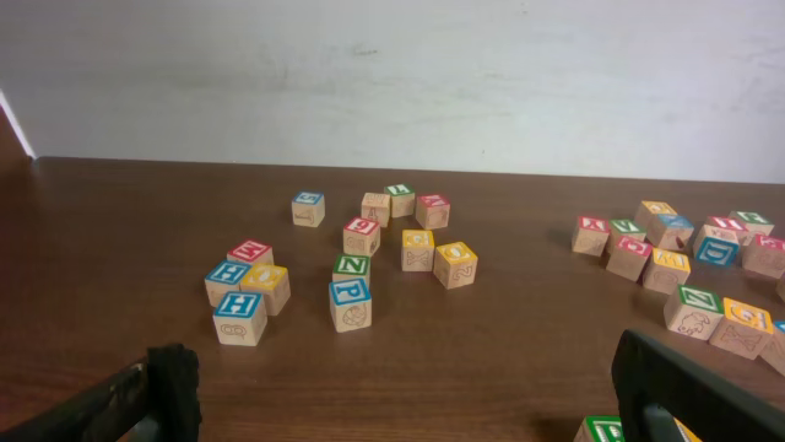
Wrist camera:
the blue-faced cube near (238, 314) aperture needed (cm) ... 4.0
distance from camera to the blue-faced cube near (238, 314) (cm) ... 29.9
